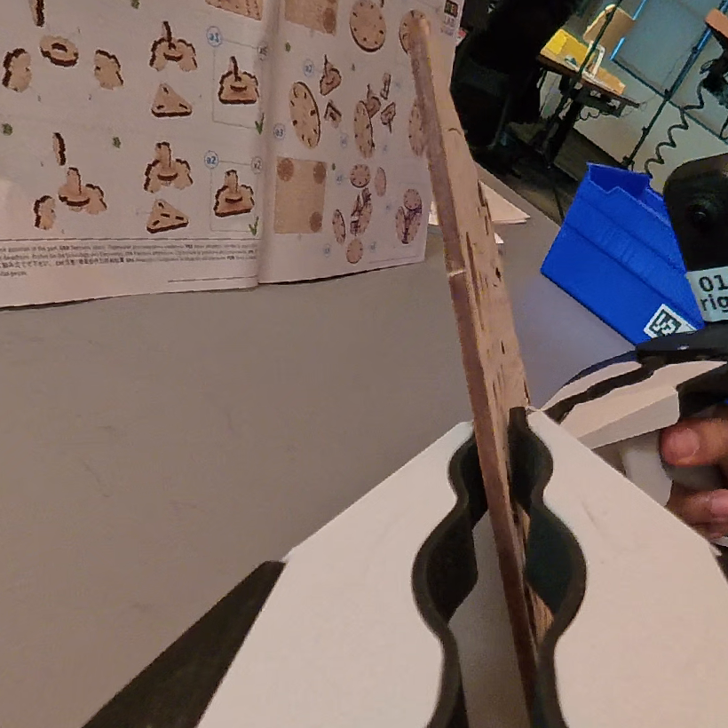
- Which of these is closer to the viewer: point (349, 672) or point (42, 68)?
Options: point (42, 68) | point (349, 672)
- point (349, 672)
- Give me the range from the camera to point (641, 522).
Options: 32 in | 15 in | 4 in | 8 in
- 4 in
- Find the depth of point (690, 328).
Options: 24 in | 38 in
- 24 in
